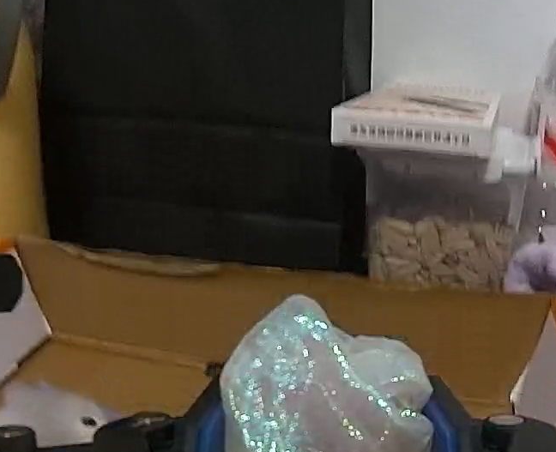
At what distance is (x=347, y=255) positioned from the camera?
44.9 cm

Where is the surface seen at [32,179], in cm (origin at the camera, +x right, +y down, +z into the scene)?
(-17.0, -3.2, 41.7)

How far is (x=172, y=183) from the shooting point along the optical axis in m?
0.47

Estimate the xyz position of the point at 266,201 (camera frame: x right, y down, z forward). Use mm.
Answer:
(-8, -18, 453)

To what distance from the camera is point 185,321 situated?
1.194ft

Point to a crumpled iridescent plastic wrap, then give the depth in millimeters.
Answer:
(317, 427), 112 millimeters

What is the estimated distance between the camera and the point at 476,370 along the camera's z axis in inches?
12.85

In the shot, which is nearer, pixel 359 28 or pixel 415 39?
pixel 359 28

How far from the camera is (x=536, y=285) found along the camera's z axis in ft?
1.15

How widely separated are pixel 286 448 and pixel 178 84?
1.254 feet

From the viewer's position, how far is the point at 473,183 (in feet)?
1.27

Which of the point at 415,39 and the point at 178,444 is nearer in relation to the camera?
the point at 178,444

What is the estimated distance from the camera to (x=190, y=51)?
1.464 feet

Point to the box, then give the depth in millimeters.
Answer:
(173,316), 365 millimeters

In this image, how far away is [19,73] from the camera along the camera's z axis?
0.38 metres

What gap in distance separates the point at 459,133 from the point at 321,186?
0.370 ft

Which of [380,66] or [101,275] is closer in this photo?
[101,275]

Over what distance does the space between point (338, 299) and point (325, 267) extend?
11.4cm
